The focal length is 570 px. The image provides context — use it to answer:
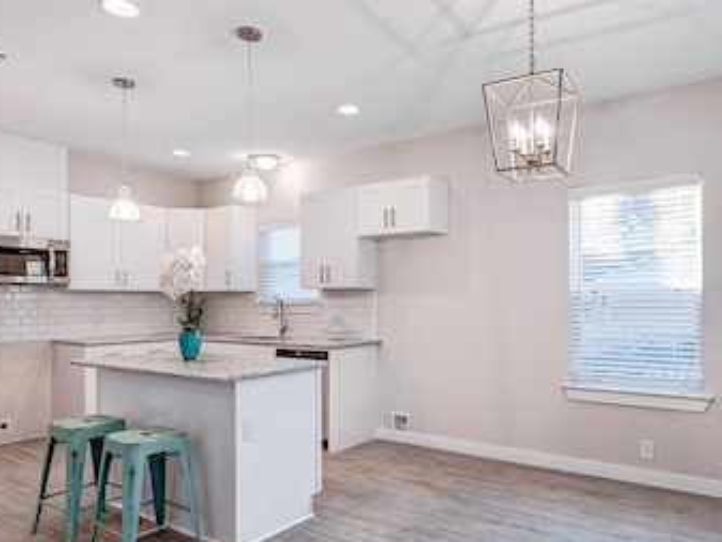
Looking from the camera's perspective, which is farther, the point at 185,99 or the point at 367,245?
the point at 367,245

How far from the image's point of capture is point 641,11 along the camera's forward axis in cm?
295

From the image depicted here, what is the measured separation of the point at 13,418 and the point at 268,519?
3647mm

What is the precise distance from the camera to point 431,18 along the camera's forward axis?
311 centimetres

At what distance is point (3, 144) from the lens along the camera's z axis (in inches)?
216

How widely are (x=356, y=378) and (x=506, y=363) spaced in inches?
56.4

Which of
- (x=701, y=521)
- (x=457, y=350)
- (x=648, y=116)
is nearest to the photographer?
(x=701, y=521)

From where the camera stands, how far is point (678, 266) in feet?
12.5

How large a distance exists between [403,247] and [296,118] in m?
1.50

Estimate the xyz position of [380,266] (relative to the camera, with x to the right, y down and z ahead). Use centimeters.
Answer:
(22, -3, 559)

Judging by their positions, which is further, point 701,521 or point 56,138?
point 56,138

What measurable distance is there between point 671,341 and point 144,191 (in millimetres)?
5760

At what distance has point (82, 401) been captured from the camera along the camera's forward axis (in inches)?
214

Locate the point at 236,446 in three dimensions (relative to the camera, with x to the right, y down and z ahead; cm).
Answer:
(-65, 95, 307)

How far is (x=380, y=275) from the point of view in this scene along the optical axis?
558cm

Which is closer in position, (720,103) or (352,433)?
(720,103)

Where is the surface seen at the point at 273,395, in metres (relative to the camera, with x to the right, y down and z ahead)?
(-0.49, 0.72, 3.27)

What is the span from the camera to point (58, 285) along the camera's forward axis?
5918 millimetres

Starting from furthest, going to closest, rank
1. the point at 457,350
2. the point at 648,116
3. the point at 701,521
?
1. the point at 457,350
2. the point at 648,116
3. the point at 701,521

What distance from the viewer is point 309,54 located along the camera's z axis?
11.9 ft

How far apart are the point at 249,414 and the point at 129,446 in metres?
0.60

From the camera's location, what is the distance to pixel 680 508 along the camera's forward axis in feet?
11.0

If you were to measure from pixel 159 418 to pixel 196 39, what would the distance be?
89.1 inches
